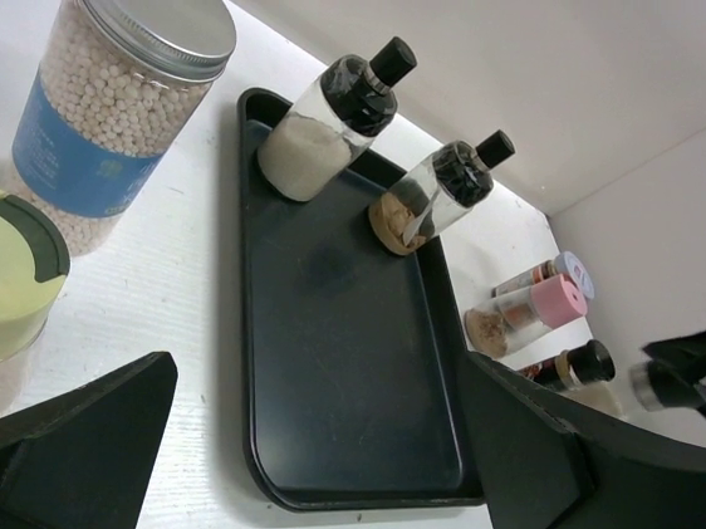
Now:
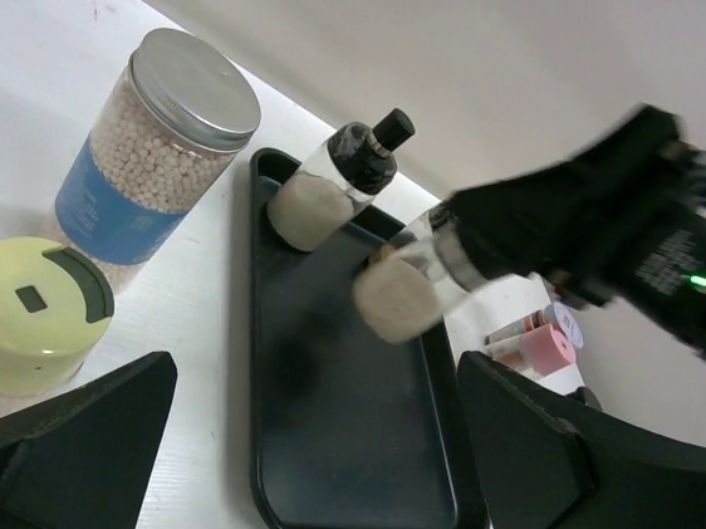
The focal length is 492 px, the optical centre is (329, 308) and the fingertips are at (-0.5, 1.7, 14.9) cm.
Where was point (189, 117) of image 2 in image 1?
[152, 40]
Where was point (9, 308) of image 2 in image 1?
out of view
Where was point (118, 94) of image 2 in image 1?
[66, 13]
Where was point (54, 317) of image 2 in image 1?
out of view
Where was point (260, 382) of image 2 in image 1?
[252, 343]
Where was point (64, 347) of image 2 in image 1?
[10, 311]
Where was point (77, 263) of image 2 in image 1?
[23, 213]
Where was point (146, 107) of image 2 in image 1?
[99, 28]
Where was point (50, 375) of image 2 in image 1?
out of view
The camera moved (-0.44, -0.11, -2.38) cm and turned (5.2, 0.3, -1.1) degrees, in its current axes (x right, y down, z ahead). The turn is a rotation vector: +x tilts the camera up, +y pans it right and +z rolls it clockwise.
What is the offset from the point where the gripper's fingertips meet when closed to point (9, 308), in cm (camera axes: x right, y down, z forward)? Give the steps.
Match in image 1: out of view, so can't triangulate
Depth by eye: about 15.4 cm
Right of the camera: about -10.2 cm
Down from the camera: about 0.0 cm
From the fingertips = (right, down, depth) - fingertips = (-10.2, 0.0, 15.4) - (-0.5, 1.7, 14.9) = (-9.7, -1.7, 0.5) cm
Between the fingers? no
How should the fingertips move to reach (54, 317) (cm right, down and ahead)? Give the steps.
Match in image 1: out of view, so can't triangulate
Depth by eye: about 16.2 cm
Right of the camera = (x - centre x) * depth / focal length = (54 - 329) * 16.2 / 492 = -9.1 cm
Down from the camera = (y - centre y) * depth / focal length = (317 - 308) * 16.2 / 492 = 0.3 cm
From the fingertips = (right, down, depth) - fingertips = (-9.1, 0.3, 16.2) - (-0.5, 1.7, 14.9) = (-8.6, -1.4, 1.3) cm
Between the fingers? no
